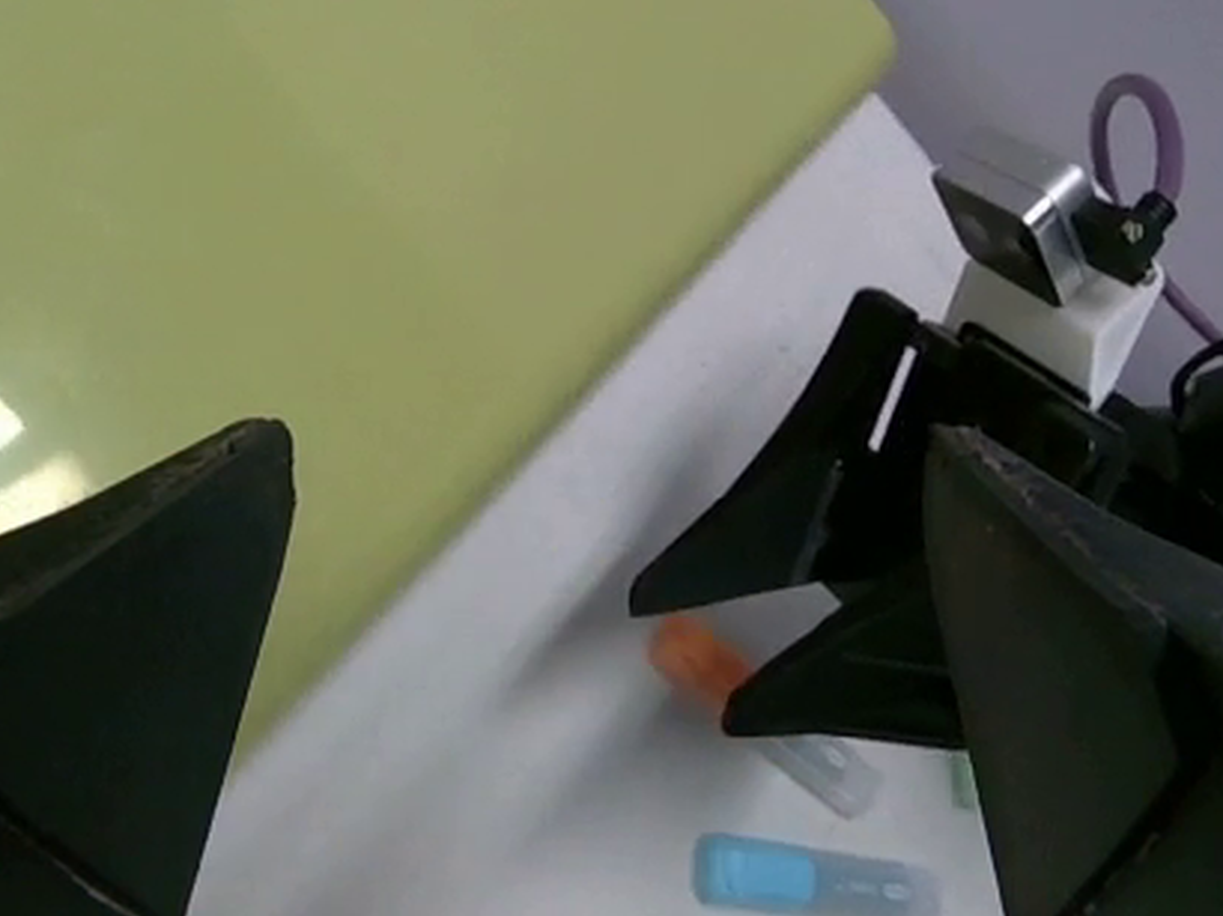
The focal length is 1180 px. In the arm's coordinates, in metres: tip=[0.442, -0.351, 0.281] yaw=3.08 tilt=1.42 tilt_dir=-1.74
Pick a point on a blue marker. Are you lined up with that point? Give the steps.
Blue marker: pixel (762, 875)
Spot straight below the gripper: (409, 559)
Error right in the image: about 0.231 m
Error up in the image: about -0.032 m
Image right, in the arm's axes = (cos(yaw), sin(yaw)) = (cos(3.08), sin(3.08)) = (-0.998, 0.062)
Image up, in the arm's axes = (-sin(yaw), cos(yaw)) = (-0.062, -0.998)
Move = error right * image right + error up * image up = 0.231 * (-0.998, 0.062) + (-0.032) * (-0.062, -0.998) = (-0.229, 0.046) m
Target = tip + move = (0.442, -0.351) + (-0.229, 0.046) = (0.213, -0.305) m
Length of the move = sqrt((-0.229)^2 + 0.046^2) = 0.234 m
Lined up (within 0.02 m)? 0.234 >= 0.02, so no
